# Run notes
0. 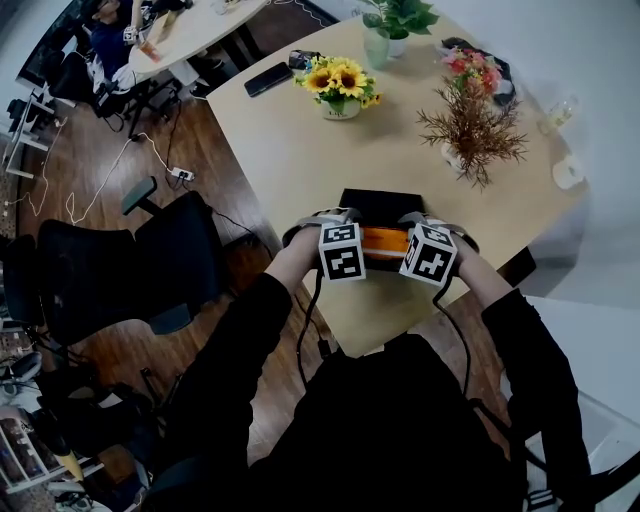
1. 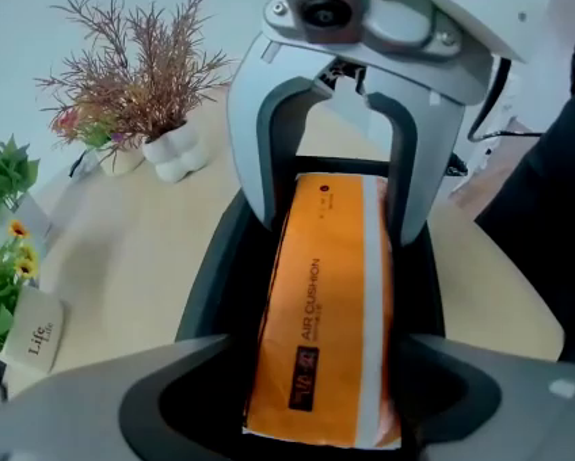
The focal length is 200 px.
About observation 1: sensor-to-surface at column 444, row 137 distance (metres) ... 0.074
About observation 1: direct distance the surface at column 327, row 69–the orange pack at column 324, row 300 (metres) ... 0.112
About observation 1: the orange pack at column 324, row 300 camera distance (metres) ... 0.093
